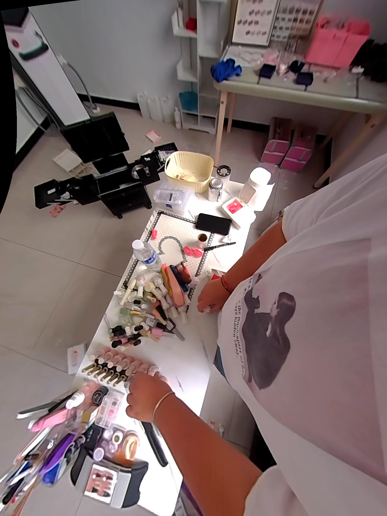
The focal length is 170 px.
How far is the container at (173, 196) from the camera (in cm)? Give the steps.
Edges: (154, 191), (188, 205)
Physical size ≈ 16.6 cm
Size in the image = √((188 − 154)² + (205 − 191)²) = 37 px
Depth = focal length × physical size ÷ size in the image = 170 × 16.6 ÷ 37 = 76.3 cm
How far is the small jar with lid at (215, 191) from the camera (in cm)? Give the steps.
Edges: (217, 177), (213, 202)
Physical size ≈ 11.2 cm
Size in the image = √((217 − 213)² + (202 − 177)²) = 25 px
Depth = focal length × physical size ÷ size in the image = 170 × 11.2 ÷ 25 = 76.2 cm
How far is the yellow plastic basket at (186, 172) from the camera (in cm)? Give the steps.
Edges: (164, 165), (211, 177)
Physical size ≈ 23.2 cm
Size in the image = √((211 − 164)² + (177 − 165)²) = 49 px
Depth = focal length × physical size ÷ size in the image = 170 × 23.2 ÷ 49 = 80.5 cm
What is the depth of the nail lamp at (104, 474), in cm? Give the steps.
Edges: (70, 470), (140, 487)
Physical size ≈ 20.4 cm
Size in the image = √((140 − 70)² + (487 − 470)²) = 72 px
Depth = focal length × physical size ÷ size in the image = 170 × 20.4 ÷ 72 = 48.2 cm
